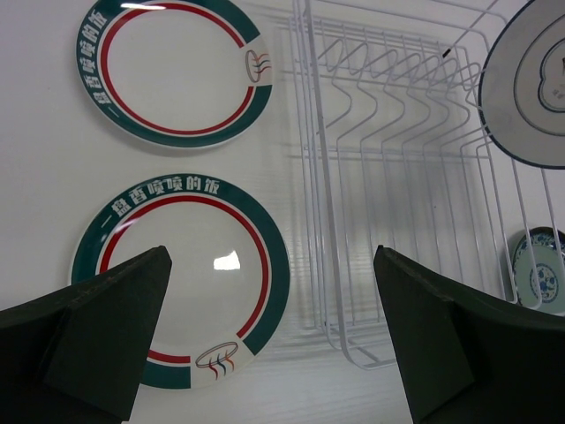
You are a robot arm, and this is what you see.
<question>What's the range from the camera to point x=137, y=165?
Options: 13.6 inches | 6.8 inches</question>
<answer>13.6 inches</answer>
<question>Any idea how far point x=207, y=75 is from the small teal patterned plate at pixel x=538, y=278?
Options: 88.3 inches | 42.0 inches | 20.0 inches | 9.5 inches</question>
<answer>20.0 inches</answer>
<question>Now find how far point x=52, y=371 is from point x=331, y=194.
Options: 13.9 inches | 29.4 inches</question>
<answer>13.9 inches</answer>
<question>The small teal patterned plate at pixel x=538, y=278 is how far from the camera?
Options: 9.4 inches | 18.6 inches | 4.8 inches</question>
<answer>18.6 inches</answer>
<question>How far does point x=207, y=75 lie from the point of view of this shot?
Options: 31.6 inches | 15.2 inches</question>
<answer>15.2 inches</answer>
<question>I'd like to know the distance between point x=440, y=333 and point x=288, y=324.
Options: 24.0 inches | 5.3 inches | 51.1 inches | 11.3 inches</question>
<answer>11.3 inches</answer>
<question>camera to point x=52, y=371 distance pls
Options: 8.1 inches | 3.0 inches | 13.3 inches | 4.9 inches</question>
<answer>3.0 inches</answer>
